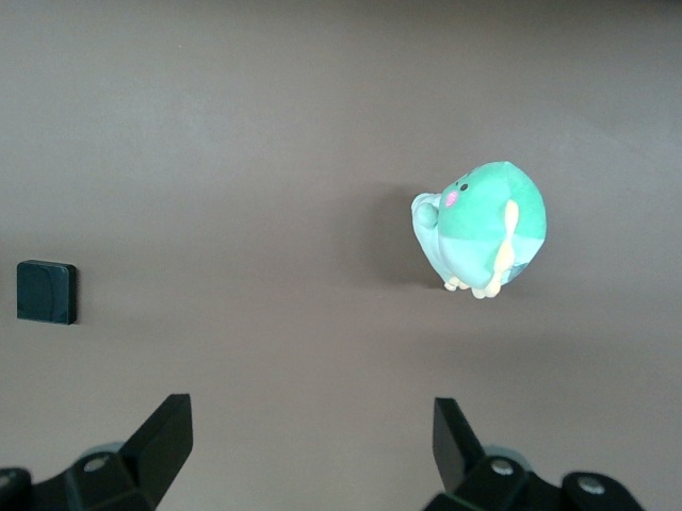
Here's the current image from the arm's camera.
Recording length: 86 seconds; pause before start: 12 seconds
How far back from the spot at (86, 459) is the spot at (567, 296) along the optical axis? About 44 centimeters
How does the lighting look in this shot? The lighting is soft and somewhat dim, with the upper edge darker than the middle.
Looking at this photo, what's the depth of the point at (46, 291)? About 56 centimeters
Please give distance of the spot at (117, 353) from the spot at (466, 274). About 50 centimeters
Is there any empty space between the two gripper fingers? Yes, there is.
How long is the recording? The recording is 86 seconds long.
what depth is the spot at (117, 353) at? About 59 centimeters
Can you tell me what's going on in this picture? A plush toy and a small dark, rounded square object sit apart on a plain grey-brown surface. Two black gripper fingers reach in from the bottom edge, and neither is holding anything.
